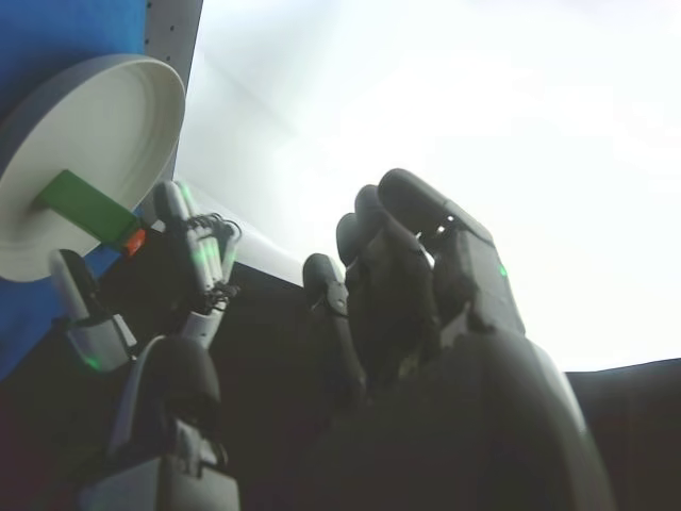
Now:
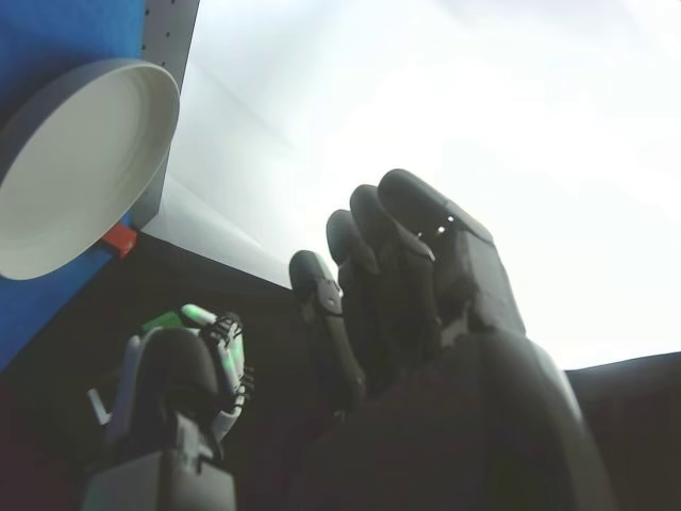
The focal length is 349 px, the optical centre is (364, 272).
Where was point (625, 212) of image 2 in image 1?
[647, 210]
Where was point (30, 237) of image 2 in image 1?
[35, 238]
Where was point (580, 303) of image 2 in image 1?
[597, 303]
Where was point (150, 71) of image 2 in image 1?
[153, 67]
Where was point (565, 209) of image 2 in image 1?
[584, 206]
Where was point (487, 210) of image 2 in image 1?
[502, 207]
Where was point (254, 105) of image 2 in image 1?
[262, 100]
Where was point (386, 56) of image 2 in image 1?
[398, 48]
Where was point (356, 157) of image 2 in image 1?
[366, 152]
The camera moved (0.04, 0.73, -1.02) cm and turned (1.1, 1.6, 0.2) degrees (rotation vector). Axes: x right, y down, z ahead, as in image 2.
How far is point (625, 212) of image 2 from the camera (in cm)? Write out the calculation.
Same point in image 1: (647, 210)
Lens distortion: small
With the camera's turn undone = (647, 210) rotated by (-1.1, -1.6, -0.2) degrees = (630, 217)
Parallax in x = 630 - 625 = 5 px, too small to triangulate
Depth ≈ 40.5 cm
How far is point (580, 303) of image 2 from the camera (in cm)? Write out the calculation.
Same point in image 1: (597, 303)
Lens distortion: small
With the camera's turn undone = (597, 303) rotated by (-1.1, -1.6, -0.2) degrees = (584, 308)
Parallax in y = 308 - 303 = 5 px, too small to triangulate
Depth ≈ 53.0 cm
